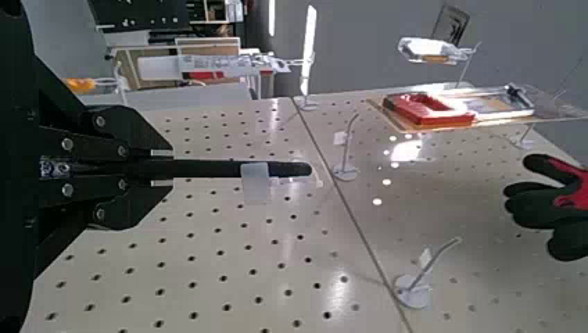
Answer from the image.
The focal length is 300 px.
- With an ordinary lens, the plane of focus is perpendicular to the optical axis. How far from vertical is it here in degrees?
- 42°
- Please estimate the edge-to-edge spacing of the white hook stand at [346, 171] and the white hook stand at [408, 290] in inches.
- 5.5 inches
